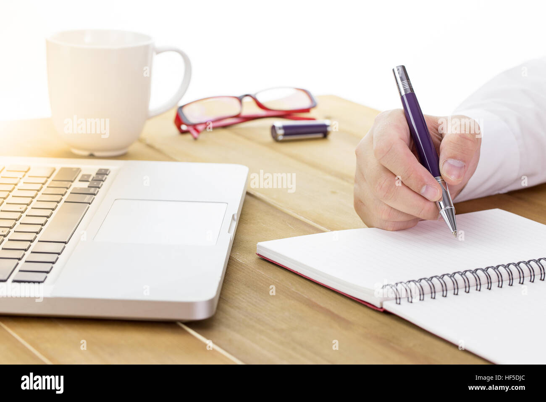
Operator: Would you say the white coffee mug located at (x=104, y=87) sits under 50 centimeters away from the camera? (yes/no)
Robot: no
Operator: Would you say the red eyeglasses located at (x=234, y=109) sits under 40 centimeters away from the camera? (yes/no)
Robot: no
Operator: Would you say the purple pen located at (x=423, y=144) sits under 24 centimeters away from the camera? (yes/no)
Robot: no
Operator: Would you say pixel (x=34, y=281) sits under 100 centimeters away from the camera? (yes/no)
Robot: yes
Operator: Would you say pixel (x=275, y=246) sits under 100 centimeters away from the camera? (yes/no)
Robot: yes
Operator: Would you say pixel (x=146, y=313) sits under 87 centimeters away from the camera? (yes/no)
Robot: yes
